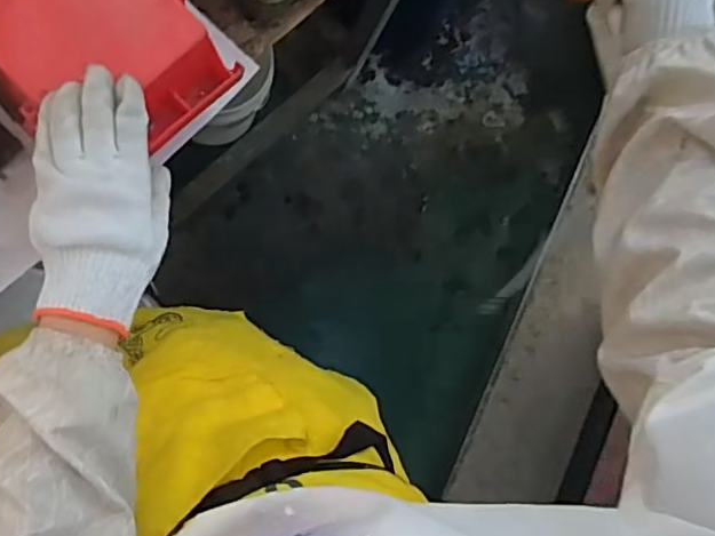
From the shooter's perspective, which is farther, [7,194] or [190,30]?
[7,194]

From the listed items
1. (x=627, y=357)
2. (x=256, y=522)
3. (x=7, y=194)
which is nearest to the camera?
(x=256, y=522)

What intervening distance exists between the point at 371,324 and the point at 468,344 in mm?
193

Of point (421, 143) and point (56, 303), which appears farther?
point (421, 143)

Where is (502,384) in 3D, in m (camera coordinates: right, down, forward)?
(0.259, 0.218, 1.337)

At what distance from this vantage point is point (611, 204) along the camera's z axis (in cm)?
49.4

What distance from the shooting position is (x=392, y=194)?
4.964 feet

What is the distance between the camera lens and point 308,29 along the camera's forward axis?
1.392 meters

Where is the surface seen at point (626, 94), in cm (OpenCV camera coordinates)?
(16.7, -11.1, 48.1)

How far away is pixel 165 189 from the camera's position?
1.608ft

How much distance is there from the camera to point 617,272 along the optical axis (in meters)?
0.485

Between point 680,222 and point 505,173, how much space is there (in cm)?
116.5

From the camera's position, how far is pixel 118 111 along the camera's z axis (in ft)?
1.499

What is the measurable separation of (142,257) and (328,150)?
42.94 inches

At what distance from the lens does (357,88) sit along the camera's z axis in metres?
1.522

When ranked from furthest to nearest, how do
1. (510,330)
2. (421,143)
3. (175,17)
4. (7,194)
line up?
1. (421,143)
2. (510,330)
3. (7,194)
4. (175,17)

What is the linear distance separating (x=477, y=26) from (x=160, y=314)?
4.003 feet

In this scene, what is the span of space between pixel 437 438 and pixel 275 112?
2.327 ft

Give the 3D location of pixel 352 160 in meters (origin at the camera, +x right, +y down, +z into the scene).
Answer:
(-0.019, -0.230, 1.505)

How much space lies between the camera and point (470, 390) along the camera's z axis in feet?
4.479

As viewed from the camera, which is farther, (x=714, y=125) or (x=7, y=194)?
(x=7, y=194)

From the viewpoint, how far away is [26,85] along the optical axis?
46.6 cm

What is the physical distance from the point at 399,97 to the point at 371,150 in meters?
0.142
